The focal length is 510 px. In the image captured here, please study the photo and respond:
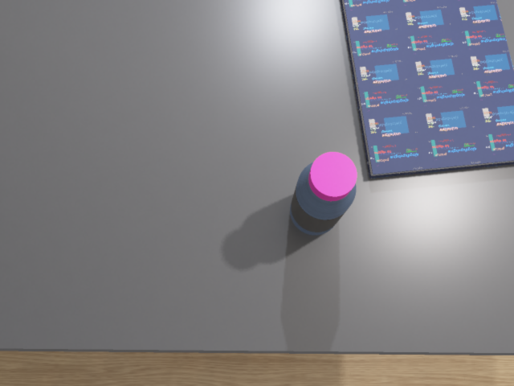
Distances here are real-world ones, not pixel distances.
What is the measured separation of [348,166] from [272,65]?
17.8 centimetres

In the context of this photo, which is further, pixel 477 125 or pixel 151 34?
pixel 151 34

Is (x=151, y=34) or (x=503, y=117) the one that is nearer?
(x=503, y=117)

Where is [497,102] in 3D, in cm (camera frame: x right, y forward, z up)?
(21.1, 45.0, 7.9)

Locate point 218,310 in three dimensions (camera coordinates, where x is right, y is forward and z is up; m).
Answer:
(-0.032, 0.418, -0.096)

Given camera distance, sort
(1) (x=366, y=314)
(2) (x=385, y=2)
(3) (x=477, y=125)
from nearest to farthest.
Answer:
(1) (x=366, y=314)
(3) (x=477, y=125)
(2) (x=385, y=2)

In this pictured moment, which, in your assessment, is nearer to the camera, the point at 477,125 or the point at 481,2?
the point at 477,125

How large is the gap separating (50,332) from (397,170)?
31.5cm

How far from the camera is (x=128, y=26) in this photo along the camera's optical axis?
483 mm

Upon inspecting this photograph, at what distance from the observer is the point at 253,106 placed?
18.22 inches

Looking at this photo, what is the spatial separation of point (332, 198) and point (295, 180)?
0.380ft

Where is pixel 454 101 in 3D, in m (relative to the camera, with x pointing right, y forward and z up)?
(0.174, 0.450, 0.080)

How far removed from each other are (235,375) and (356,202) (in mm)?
707

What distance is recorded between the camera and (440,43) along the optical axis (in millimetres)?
464

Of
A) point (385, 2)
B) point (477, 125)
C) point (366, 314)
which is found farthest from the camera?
point (385, 2)

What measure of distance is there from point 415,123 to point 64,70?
0.319 m

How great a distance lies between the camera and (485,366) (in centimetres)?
104.3

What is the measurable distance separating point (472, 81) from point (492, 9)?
0.077 meters

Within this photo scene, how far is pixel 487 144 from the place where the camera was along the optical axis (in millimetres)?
441

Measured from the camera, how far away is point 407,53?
462 mm

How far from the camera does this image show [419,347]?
0.412 meters

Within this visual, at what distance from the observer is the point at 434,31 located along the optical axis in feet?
1.533

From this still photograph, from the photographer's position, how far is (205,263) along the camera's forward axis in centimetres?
42.8
